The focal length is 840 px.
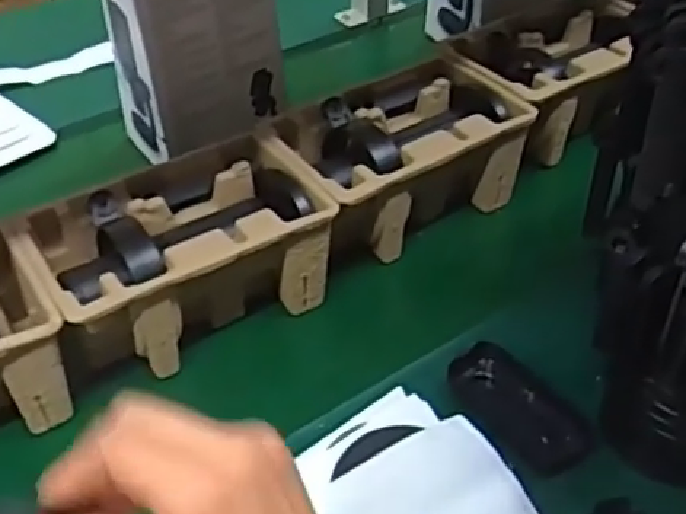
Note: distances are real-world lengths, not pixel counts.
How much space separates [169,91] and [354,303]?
272 millimetres

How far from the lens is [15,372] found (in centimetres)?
58.7

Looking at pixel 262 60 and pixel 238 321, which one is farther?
pixel 262 60

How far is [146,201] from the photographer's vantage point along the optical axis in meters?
0.672

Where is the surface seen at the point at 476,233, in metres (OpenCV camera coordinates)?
(0.130, -0.023, 0.813)

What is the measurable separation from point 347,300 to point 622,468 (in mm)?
272

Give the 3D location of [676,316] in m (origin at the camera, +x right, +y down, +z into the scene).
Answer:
(0.187, 0.033, 0.475)

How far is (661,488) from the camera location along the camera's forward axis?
57.3 centimetres

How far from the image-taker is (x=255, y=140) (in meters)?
0.735

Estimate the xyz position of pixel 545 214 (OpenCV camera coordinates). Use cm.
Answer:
(20.2, -4.3, 84.0)

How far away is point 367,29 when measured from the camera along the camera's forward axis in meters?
1.155

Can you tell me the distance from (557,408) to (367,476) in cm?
15.7

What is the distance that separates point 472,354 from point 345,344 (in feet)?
0.452

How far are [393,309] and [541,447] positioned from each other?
0.202 metres

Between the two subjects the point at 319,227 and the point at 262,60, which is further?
the point at 262,60

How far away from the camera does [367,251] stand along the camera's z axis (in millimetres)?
771

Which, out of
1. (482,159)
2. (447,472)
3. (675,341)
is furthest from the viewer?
(482,159)

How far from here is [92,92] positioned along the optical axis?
99.0cm

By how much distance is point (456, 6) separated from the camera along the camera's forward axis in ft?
3.337

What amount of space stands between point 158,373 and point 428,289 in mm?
254

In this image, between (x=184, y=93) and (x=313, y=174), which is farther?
(x=184, y=93)

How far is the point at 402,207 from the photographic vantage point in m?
0.730

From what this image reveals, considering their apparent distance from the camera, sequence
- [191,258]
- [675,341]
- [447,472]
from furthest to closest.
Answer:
[191,258] → [447,472] → [675,341]
